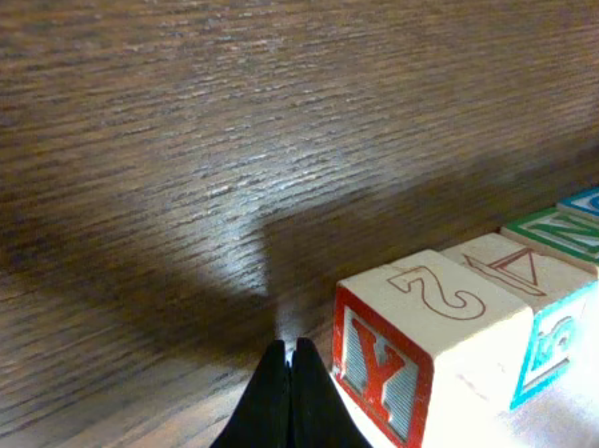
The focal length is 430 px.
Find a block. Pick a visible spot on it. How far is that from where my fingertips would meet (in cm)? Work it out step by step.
Where the fingertips would meet: pixel (289, 362), depth ≈ 9.5 cm
Block: pixel (543, 280), depth ≈ 10.5 cm
Ahead = object depth − fingertip depth = 10.5 − 9.5 = 1.0 cm
Right of the fingertips ≈ 6.2 cm
Down from the fingertips ≈ -1.6 cm
Straight-line distance = √(ahead² + right² + down²) = √(1.0² + 6.2² + (-1.6)²) = 6.5 cm
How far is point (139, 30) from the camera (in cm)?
6.2
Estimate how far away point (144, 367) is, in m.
0.082
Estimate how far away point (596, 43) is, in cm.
12.5
